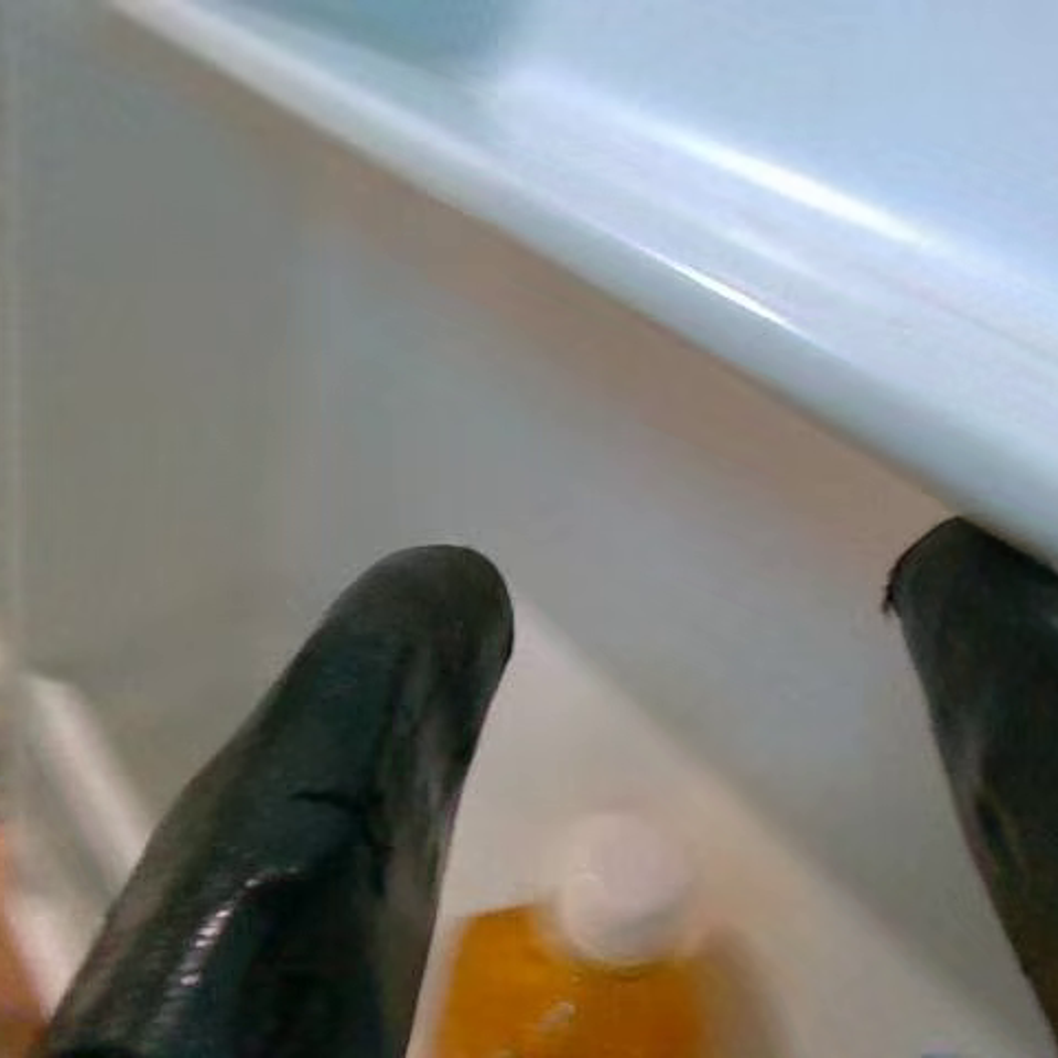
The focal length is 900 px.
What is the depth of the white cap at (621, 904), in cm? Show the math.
Actual size ≈ 3.1 cm
Edges: (610, 964), (637, 819)
Size in the image = √((637 - 610)² + (964 - 819)²) = 147 px
Depth = focal length × actual size / size in the image = 900 × 3.1 / 147 = 19.0 cm
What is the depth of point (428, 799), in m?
0.07
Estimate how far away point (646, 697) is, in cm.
20.6
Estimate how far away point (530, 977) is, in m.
0.19
